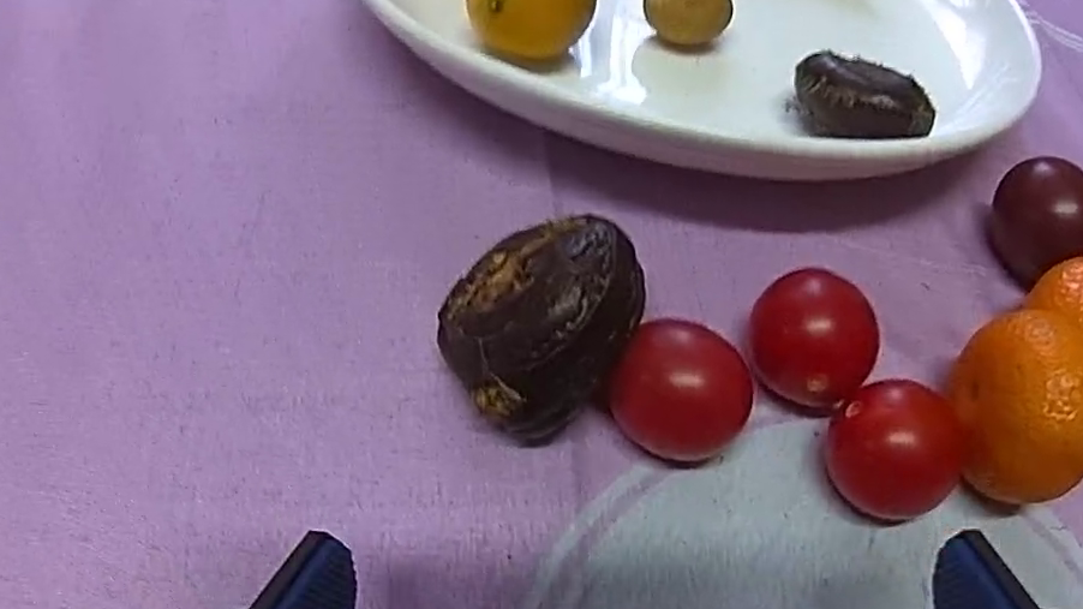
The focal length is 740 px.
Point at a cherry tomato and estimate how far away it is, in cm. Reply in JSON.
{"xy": [683, 386], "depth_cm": 14.3}
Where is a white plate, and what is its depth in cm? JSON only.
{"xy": [929, 11], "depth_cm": 27.5}
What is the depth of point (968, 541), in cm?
10.4
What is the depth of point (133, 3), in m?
0.21
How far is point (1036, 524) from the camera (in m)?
0.16
